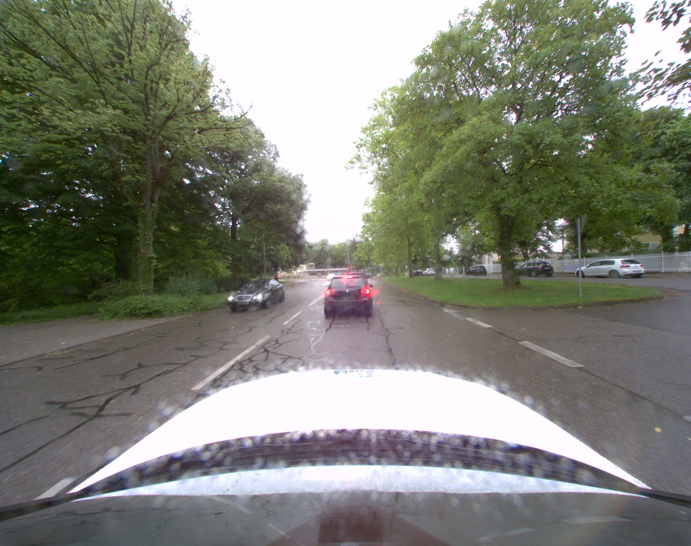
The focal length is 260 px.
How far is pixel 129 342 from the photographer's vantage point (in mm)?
6515

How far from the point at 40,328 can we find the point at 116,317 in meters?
2.01

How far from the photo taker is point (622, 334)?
5.52 m

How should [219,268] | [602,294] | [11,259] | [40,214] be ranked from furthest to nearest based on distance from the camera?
[219,268] > [11,259] > [40,214] > [602,294]

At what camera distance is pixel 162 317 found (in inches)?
425

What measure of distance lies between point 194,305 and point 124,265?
750 centimetres

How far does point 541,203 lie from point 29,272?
30.1 m

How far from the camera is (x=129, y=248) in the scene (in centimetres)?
1322

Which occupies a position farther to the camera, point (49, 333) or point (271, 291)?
point (271, 291)

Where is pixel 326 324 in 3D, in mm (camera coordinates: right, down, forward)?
(-714, 1552, 7650)

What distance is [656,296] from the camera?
934cm

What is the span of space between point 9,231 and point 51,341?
12636 millimetres

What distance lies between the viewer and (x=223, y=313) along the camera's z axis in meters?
11.1

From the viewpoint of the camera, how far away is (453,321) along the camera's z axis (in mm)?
7927

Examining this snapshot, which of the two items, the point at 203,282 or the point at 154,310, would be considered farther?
the point at 203,282

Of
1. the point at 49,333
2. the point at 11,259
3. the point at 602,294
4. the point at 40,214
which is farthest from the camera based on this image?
the point at 11,259

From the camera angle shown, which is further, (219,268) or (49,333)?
(219,268)

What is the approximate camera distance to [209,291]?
47.8 ft

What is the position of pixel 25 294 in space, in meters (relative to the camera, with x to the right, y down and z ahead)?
(-19.21, 1.33, 15.30)

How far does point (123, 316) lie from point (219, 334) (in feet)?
23.3

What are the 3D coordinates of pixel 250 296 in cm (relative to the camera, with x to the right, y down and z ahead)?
(-467, 117, 1211)

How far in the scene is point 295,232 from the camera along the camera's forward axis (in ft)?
65.0

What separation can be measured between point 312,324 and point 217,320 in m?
3.81
